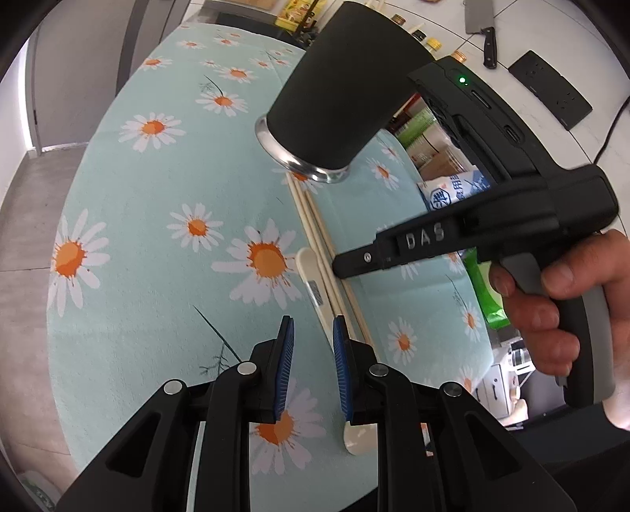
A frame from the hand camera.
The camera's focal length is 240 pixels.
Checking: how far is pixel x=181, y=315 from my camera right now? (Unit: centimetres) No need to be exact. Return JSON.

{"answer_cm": 12}

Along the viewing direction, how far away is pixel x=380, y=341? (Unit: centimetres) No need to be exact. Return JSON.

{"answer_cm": 18}

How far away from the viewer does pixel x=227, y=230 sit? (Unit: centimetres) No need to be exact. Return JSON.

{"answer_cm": 16}

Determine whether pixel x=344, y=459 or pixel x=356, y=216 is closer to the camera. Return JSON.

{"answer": "pixel x=344, y=459"}

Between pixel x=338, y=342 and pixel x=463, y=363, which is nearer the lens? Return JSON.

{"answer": "pixel x=338, y=342"}

